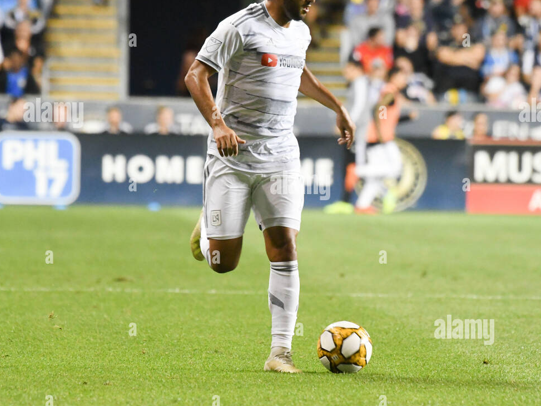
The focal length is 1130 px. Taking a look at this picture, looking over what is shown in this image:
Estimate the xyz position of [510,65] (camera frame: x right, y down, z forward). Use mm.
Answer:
(4545, -2605, 21235)

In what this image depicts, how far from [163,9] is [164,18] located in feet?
0.73

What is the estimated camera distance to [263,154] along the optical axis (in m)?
5.90

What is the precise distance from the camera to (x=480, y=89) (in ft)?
69.4

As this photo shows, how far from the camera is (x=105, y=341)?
260 inches

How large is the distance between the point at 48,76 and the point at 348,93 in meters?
5.96

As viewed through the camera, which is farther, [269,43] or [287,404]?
[269,43]

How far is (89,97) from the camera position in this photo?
22306 millimetres

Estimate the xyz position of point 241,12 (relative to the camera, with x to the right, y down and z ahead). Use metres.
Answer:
(-0.15, -0.99, 5.87)

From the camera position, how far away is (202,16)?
1066 inches

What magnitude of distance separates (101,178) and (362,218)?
4.15 metres

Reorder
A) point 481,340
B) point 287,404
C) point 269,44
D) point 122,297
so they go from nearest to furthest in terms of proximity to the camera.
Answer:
point 287,404
point 269,44
point 481,340
point 122,297

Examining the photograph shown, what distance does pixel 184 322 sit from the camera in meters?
7.47

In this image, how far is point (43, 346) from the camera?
640cm

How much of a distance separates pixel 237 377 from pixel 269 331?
1677 mm

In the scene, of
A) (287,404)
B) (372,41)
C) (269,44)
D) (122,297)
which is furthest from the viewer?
(372,41)

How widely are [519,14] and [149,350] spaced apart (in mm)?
17191

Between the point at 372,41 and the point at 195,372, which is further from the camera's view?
the point at 372,41

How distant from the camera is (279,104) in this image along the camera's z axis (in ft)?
19.5

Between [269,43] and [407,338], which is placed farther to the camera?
[407,338]

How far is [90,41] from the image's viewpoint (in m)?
22.8

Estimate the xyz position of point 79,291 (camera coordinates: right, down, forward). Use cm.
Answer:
(-150, 70, 891)

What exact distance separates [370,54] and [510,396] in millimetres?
15892
